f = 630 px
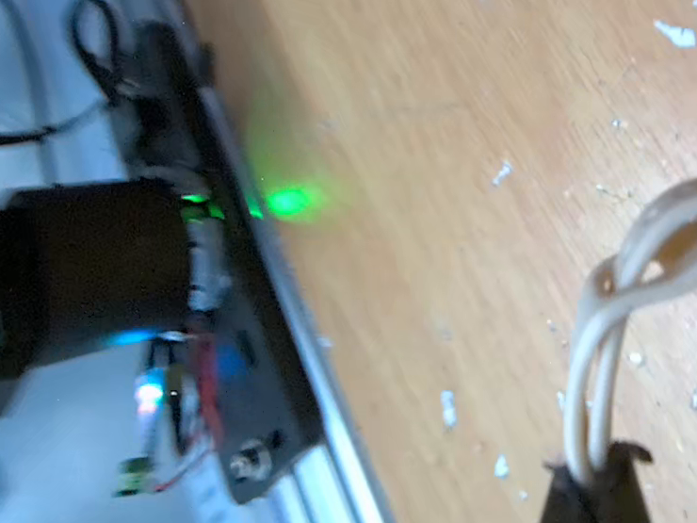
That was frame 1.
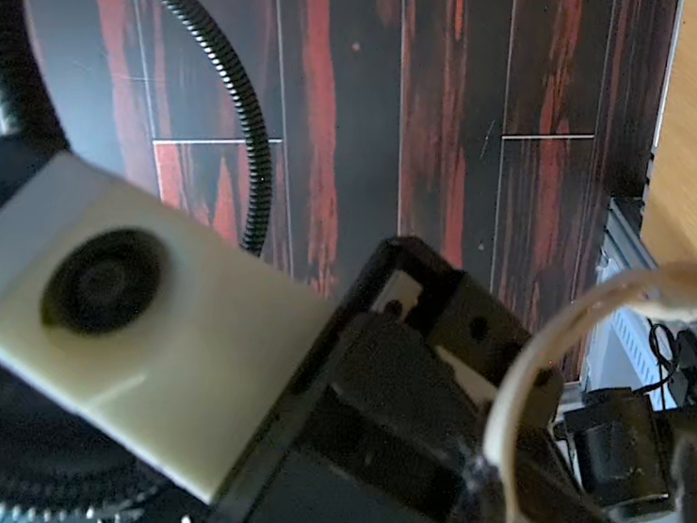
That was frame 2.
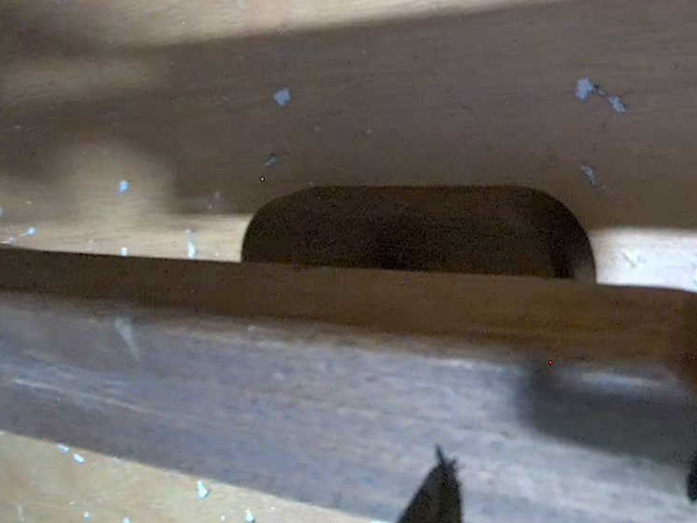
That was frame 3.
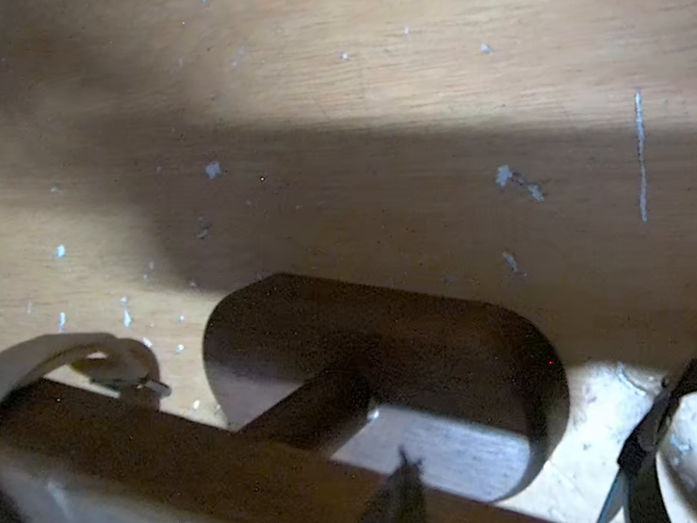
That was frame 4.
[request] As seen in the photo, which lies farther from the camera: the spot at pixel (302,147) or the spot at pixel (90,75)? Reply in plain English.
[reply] The spot at pixel (90,75).
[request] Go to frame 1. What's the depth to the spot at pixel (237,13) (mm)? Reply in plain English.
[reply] 285 mm from the camera.
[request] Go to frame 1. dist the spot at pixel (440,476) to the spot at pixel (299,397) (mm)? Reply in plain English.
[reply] Around 70 mm, point to point.
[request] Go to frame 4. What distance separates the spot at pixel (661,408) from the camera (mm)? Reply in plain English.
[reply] 140 mm or so.
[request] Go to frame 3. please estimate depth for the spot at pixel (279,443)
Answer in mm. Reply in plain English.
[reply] 152 mm.
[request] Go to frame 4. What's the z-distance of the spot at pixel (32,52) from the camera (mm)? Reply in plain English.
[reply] 304 mm or so.
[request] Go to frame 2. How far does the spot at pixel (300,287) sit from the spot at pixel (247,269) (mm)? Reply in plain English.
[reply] The distance is about 15 mm.
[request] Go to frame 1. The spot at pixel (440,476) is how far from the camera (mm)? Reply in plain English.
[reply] The spot at pixel (440,476) sits about 225 mm away.
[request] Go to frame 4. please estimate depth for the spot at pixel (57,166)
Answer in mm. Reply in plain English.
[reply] It's roughly 313 mm from the lens.
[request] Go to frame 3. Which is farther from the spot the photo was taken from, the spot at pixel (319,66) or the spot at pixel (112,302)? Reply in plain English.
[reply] It would be the spot at pixel (319,66).
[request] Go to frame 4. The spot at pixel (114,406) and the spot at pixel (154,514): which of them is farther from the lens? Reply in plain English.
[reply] That's the spot at pixel (114,406).
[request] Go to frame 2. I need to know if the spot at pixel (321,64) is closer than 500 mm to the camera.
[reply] no
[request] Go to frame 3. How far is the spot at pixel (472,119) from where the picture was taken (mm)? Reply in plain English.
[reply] I'd say 193 mm.
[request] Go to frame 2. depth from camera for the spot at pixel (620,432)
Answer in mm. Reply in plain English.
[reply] That's 458 mm.
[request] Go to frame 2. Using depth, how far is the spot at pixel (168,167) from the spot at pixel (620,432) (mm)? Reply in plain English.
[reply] Somewhere around 494 mm.
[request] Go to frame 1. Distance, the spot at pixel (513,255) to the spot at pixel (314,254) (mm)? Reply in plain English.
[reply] Best guess: 101 mm.
